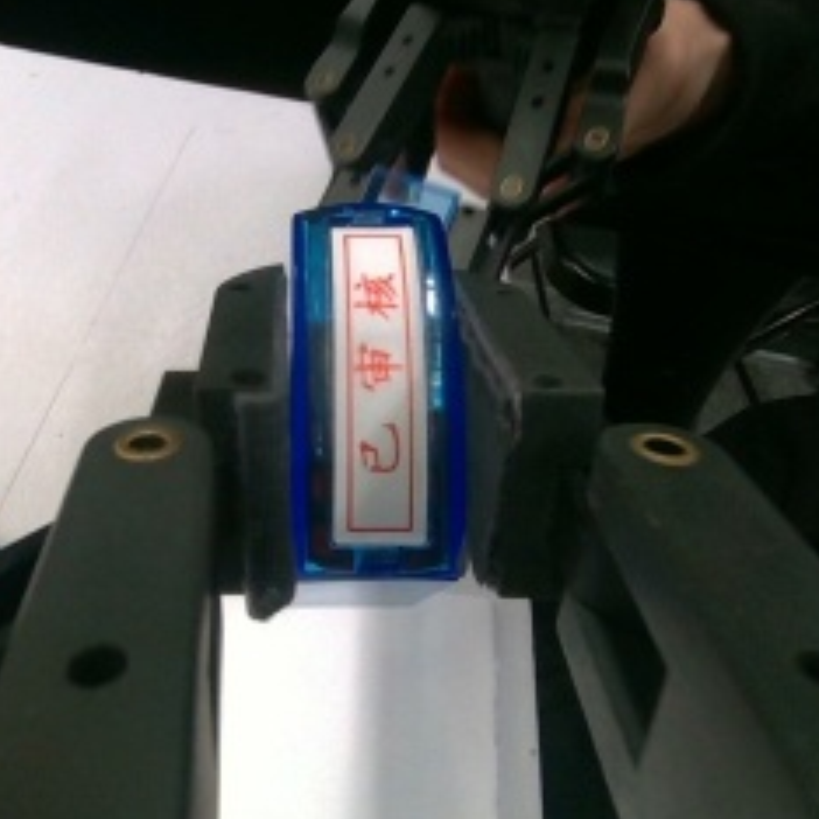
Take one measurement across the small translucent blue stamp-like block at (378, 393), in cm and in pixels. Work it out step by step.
Physical size ≈ 5.2 cm
Edges: (378, 204), (378, 575)
Size in pixels = 575 - 204 = 371 px
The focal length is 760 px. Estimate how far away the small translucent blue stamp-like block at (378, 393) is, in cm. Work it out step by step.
Distance from the camera = focal length × physical size / size in pixels = 760 × 5.2 / 371 = 10.7 cm
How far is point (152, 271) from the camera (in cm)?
37.7
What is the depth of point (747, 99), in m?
0.249
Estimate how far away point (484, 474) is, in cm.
9.4
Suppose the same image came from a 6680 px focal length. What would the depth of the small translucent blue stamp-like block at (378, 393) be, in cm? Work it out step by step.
Distance from the camera = focal length × physical size / size in pixels = 6680 × 5.2 / 371 = 93.6 cm
